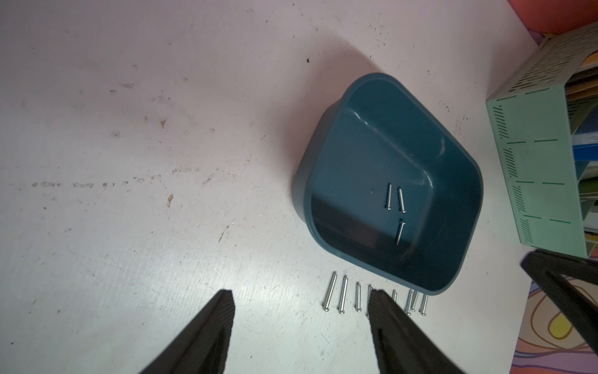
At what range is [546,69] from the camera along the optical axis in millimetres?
346

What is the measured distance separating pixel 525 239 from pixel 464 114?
12.66 inches

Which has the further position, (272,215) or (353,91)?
(272,215)

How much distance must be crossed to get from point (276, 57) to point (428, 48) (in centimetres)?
23.6

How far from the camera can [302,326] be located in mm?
254

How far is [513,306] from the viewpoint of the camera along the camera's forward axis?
0.470m

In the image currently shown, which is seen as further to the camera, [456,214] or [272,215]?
[456,214]

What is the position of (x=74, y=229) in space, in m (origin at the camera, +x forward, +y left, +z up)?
(0.164, 0.177, -0.034)

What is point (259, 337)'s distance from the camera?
0.233m

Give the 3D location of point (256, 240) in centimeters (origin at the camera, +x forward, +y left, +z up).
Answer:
(22.2, 4.6, -5.6)

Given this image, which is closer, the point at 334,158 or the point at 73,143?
the point at 73,143

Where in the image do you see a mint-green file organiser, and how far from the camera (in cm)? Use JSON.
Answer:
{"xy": [537, 162], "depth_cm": 36.0}

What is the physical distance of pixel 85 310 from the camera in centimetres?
17.0

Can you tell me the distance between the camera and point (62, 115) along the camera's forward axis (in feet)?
0.511

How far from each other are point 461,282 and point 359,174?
30.3 cm

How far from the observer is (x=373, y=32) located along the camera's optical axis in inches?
10.30

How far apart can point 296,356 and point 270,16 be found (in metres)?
0.357

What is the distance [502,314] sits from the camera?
45.3 centimetres
